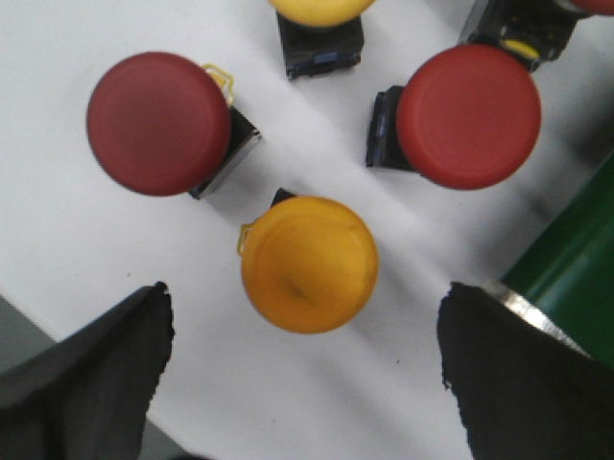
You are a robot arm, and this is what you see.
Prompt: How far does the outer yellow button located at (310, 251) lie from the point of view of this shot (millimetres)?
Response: 128 millimetres

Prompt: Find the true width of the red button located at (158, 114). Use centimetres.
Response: 3.7 centimetres

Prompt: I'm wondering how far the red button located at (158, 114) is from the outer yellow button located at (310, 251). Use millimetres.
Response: 54 millimetres

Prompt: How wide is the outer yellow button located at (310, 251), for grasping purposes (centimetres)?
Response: 3.8 centimetres

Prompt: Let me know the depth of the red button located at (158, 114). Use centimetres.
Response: 12.5 centimetres

